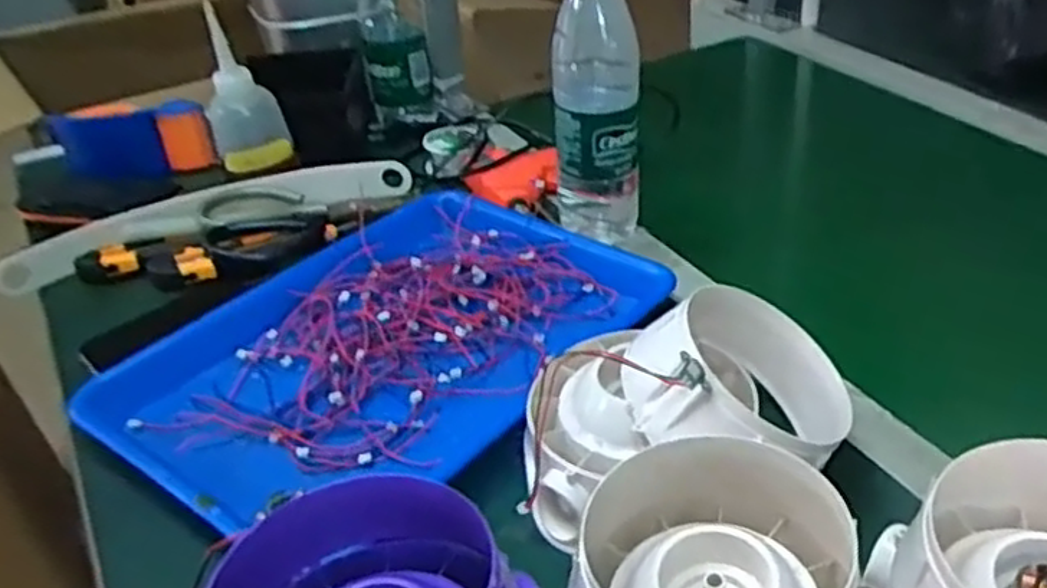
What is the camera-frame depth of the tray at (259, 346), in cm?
61.4
